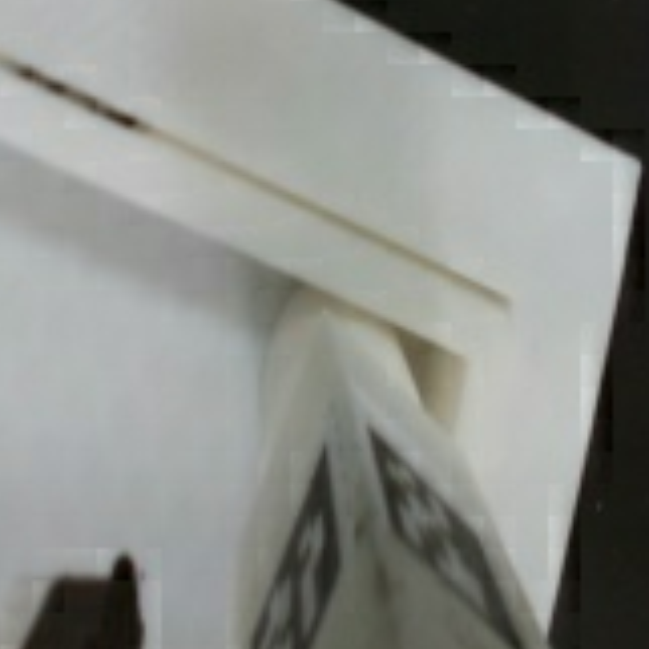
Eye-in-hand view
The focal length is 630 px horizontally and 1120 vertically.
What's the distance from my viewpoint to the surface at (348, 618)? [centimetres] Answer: 6.8 centimetres
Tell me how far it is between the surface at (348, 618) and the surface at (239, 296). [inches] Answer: 3.3 inches
